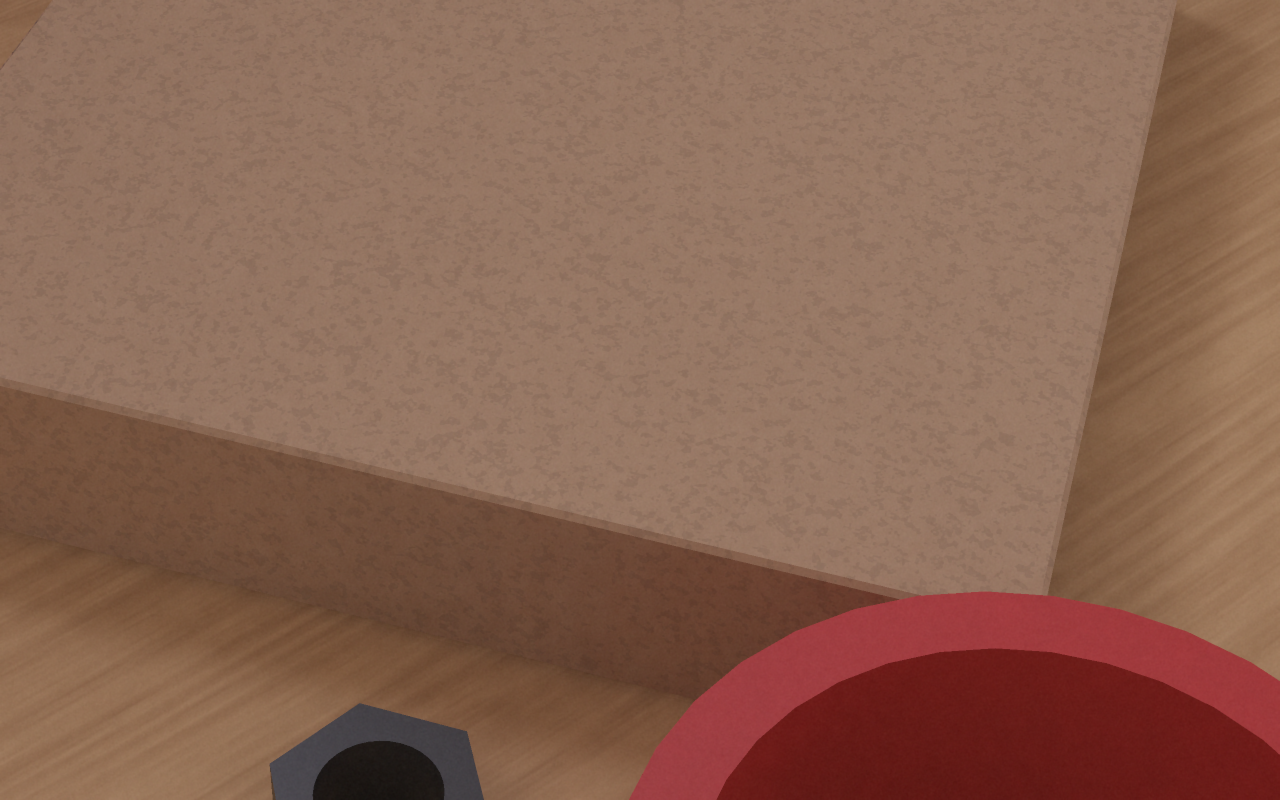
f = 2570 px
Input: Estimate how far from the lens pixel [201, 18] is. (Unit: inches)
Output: 16.1 inches
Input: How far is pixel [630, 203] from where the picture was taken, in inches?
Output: 15.0 inches
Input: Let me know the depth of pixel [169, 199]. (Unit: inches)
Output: 14.9 inches
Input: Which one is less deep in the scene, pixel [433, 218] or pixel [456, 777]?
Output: pixel [456, 777]
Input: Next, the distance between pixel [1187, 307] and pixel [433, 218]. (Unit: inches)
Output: 5.0 inches
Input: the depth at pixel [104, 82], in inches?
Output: 15.6 inches
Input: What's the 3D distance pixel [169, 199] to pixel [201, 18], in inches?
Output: 1.8 inches
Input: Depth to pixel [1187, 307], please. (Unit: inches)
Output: 16.5 inches
